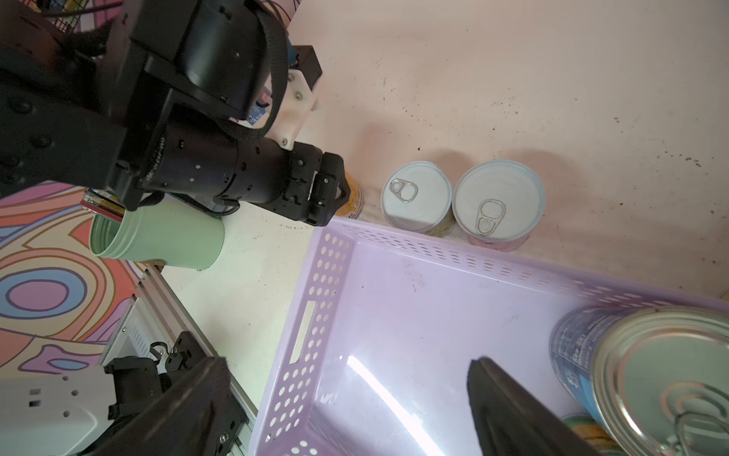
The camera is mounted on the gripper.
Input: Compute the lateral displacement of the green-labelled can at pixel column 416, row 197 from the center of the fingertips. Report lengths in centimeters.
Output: right by 6.6 centimeters
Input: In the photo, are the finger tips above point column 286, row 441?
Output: yep
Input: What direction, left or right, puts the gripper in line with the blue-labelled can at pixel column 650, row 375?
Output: right
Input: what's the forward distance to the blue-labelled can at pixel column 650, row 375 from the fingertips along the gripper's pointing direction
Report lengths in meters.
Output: roughly 0.029 meters
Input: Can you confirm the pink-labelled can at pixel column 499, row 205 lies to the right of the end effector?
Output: yep
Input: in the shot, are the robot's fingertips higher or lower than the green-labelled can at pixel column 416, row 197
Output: lower
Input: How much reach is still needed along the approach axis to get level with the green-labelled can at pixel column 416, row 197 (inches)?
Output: roughly 7.8 inches
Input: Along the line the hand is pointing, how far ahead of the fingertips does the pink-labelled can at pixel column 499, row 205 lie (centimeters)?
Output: roughly 16.0 centimeters
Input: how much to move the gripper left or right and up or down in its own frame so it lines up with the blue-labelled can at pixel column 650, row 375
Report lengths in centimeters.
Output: right by 16.1 centimeters / down by 4.1 centimeters
